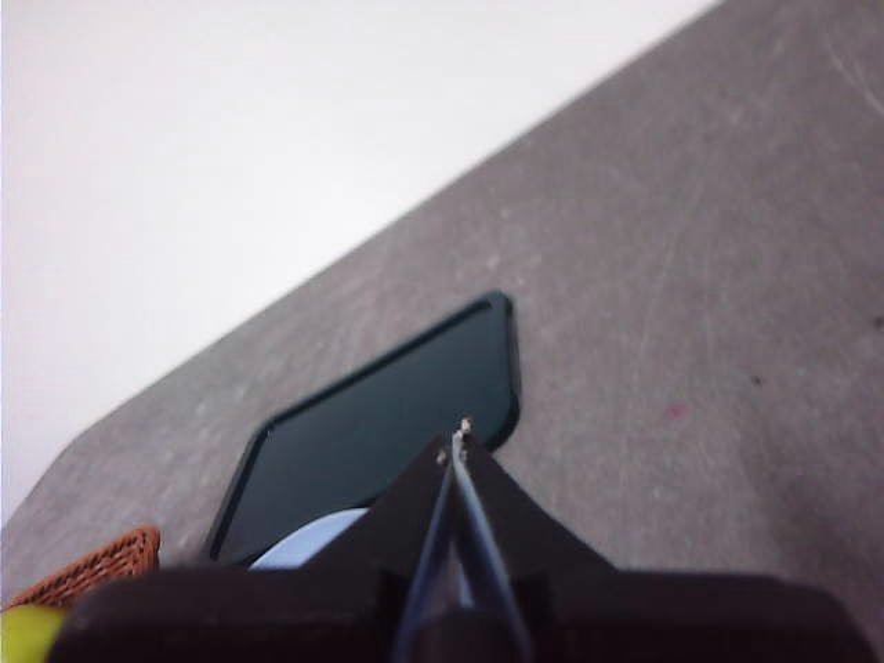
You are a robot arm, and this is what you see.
the tray at (375, 430) lateral offset from jaws	left by 5.5cm
forward gripper travel left to the tray at (375, 430)	27.7cm
